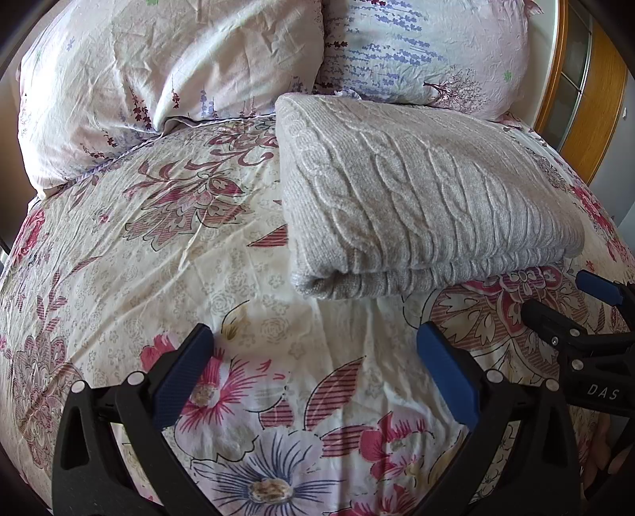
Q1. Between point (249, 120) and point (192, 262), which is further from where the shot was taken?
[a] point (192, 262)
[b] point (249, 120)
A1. b

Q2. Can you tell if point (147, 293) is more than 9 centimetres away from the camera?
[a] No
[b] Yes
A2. b

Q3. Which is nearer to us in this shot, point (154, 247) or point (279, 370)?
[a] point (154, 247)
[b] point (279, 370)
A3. b

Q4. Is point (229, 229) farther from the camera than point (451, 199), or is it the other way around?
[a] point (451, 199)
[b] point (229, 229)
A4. b

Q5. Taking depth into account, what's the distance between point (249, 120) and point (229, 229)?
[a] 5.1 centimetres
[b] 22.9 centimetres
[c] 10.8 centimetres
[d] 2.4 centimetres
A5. b

